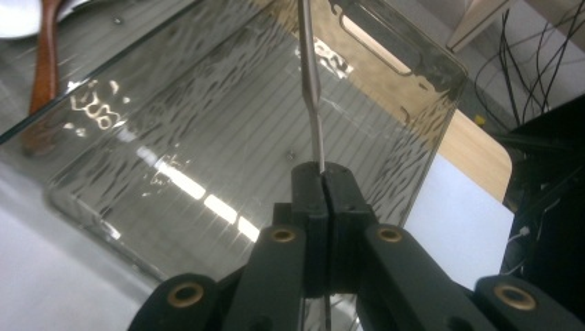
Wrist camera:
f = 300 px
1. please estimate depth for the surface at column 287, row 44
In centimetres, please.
Roughly 29.2cm.
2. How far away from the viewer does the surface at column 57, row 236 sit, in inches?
Roughly 7.3in.
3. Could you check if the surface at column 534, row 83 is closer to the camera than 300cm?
Yep.
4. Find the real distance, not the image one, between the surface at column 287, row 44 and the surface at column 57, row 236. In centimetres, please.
Roughly 24.1cm.
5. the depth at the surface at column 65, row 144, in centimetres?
Roughly 16.6cm.
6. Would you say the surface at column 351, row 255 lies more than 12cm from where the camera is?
Nope.
